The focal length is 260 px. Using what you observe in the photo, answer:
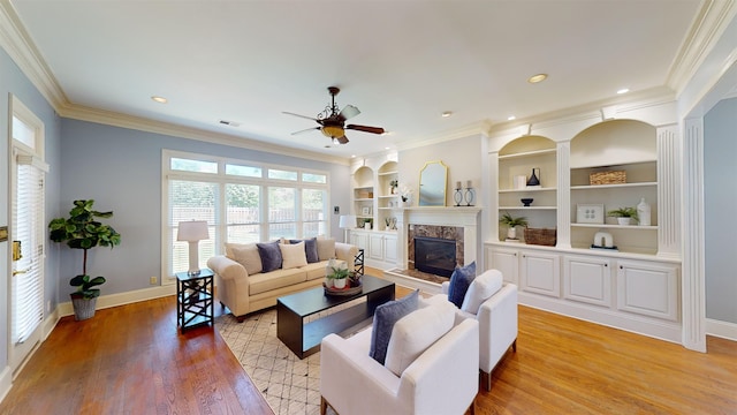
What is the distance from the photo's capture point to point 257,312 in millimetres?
3549

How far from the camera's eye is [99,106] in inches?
138

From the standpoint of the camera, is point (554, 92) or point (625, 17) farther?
point (554, 92)

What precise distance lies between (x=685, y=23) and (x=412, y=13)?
6.74 feet

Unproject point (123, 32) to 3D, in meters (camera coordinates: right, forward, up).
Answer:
(-1.91, 2.02, 1.36)

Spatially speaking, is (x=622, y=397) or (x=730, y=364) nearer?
(x=622, y=397)

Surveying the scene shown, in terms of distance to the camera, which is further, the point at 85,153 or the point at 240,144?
the point at 240,144

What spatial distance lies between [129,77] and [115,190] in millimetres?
1965

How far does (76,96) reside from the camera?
3.17 meters

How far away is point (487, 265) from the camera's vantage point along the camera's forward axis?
13.8 feet

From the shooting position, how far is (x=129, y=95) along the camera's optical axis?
313 centimetres

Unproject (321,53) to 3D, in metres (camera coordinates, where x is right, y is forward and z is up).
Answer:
(-0.41, 2.27, 1.35)

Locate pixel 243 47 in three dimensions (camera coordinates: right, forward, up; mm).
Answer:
(-1067, 2203, 1361)

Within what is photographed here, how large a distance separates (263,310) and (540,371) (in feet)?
10.8

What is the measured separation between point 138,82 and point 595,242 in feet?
19.5

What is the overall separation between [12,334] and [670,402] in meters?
5.27

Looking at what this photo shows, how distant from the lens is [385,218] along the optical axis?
20.8 feet

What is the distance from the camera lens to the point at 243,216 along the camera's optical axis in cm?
507

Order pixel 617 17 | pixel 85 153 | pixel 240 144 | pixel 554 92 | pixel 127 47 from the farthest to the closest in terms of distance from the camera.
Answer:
1. pixel 240 144
2. pixel 85 153
3. pixel 554 92
4. pixel 127 47
5. pixel 617 17

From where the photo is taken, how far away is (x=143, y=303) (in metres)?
3.84

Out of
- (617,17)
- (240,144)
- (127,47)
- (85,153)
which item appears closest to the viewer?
(617,17)

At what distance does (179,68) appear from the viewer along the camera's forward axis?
2.53 m

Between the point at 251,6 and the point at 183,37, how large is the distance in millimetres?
759
